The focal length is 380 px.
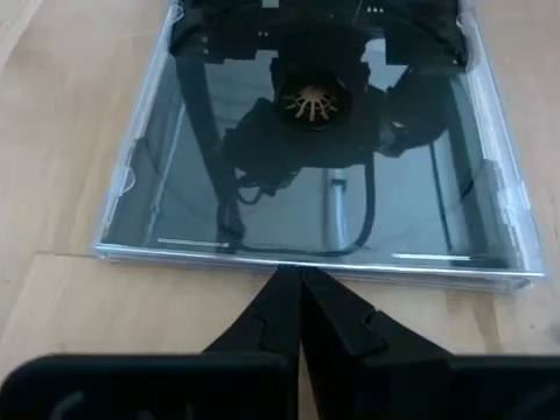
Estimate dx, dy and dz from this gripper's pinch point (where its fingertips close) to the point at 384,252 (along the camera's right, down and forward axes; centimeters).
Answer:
(3.1, -0.5, 2.3)

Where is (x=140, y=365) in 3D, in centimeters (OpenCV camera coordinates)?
(-1.3, 1.4, 3.4)

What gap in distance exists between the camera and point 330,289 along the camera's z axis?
0.09 metres

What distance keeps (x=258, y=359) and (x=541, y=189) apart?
15.1 centimetres

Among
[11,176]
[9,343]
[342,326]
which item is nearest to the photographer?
[342,326]

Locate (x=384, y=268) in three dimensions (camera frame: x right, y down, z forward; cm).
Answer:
(3.5, 2.0, 12.9)

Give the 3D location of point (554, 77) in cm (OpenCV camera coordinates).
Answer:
(12.3, -6.0, 17.5)

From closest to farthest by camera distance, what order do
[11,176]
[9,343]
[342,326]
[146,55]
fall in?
1. [342,326]
2. [9,343]
3. [11,176]
4. [146,55]

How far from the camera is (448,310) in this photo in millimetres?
123

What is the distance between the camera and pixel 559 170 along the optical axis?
0.15m

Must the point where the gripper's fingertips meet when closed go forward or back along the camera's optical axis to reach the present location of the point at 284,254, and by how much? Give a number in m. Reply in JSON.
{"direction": "forward", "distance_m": 0.023}

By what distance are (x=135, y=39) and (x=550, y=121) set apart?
0.19m

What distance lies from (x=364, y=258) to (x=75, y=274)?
99 mm

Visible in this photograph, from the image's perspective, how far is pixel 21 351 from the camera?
11.2cm

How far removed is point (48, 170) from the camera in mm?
146

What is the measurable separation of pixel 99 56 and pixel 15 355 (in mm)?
138

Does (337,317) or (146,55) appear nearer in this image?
(337,317)

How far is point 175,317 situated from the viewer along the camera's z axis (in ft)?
0.39

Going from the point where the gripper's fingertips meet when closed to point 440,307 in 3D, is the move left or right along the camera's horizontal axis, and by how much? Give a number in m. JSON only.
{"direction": "right", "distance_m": 0.046}

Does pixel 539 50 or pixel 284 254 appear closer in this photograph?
pixel 284 254

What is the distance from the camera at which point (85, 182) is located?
0.472ft

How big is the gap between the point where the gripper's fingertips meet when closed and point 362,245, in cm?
3.5

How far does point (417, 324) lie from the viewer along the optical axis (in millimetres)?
120

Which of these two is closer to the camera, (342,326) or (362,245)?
(342,326)

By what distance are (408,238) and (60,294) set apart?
0.396 feet

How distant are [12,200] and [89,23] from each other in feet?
0.35

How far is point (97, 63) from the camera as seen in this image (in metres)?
0.18
